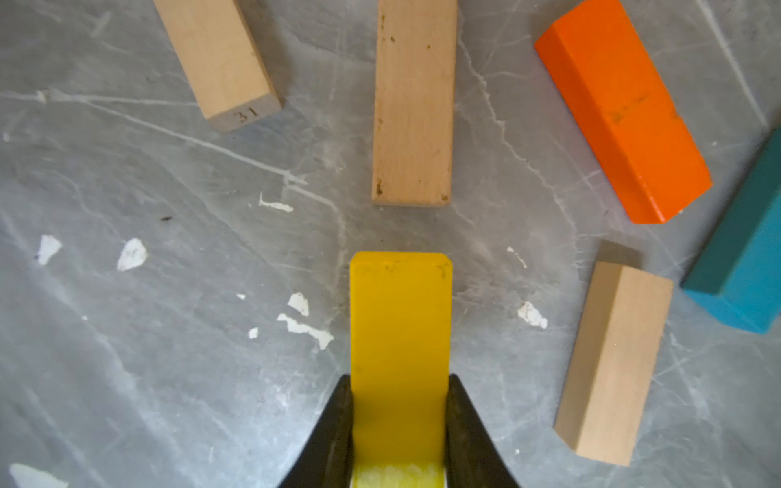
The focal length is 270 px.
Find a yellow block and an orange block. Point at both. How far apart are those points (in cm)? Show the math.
Yellow block: pixel (400, 283), depth ≈ 7.9 cm
Orange block: pixel (598, 62), depth ≈ 10.9 cm
Gap across the image ≈ 11.2 cm
Depth gap = 10.9 − 7.9 = 3.0 cm
Distance = √(gap across the image² + depth gap²) = √(11.2² + 3.0²) = 11.6 cm
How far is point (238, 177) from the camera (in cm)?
10.9
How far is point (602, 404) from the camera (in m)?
0.111
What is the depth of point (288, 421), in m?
0.113
